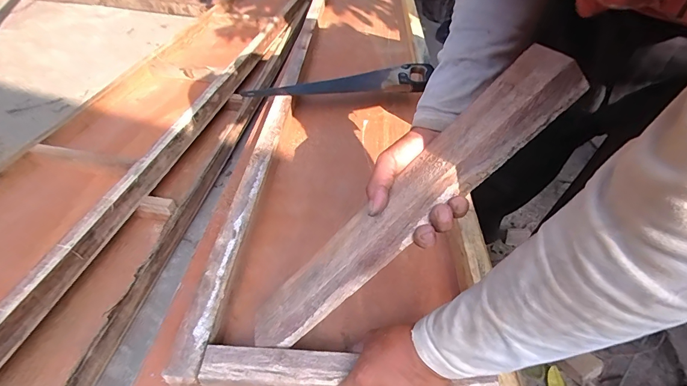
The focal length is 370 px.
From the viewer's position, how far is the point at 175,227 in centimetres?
97.9

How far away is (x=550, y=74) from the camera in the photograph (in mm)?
307

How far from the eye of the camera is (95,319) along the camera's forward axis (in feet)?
2.72

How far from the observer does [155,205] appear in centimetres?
102.7

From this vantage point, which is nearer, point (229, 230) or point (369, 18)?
point (229, 230)

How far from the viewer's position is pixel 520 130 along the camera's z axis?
327 mm

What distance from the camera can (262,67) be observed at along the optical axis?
1664 millimetres

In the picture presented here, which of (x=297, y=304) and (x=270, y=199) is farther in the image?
(x=270, y=199)

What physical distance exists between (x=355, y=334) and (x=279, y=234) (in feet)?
0.68

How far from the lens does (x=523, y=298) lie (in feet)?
0.93

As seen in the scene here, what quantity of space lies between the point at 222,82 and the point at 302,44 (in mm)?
477

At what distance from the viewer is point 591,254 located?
0.761 ft

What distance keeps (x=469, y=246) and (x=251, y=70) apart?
1.35m

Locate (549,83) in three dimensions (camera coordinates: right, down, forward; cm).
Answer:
(17.3, -9.2, 30.7)

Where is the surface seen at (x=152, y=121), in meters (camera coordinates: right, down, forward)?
(-0.659, -0.246, 1.264)

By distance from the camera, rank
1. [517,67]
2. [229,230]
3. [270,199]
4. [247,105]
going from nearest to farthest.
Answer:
[517,67], [229,230], [270,199], [247,105]

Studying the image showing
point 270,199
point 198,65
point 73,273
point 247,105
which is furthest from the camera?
point 198,65

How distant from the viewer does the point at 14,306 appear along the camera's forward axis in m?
0.70

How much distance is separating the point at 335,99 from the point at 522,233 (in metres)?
0.68

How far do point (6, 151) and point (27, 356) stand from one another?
3.118 feet

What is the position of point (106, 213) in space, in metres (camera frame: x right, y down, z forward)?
(-0.582, 0.050, 0.900)

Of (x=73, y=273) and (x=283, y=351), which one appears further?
(x=73, y=273)

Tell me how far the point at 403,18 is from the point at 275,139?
942 mm
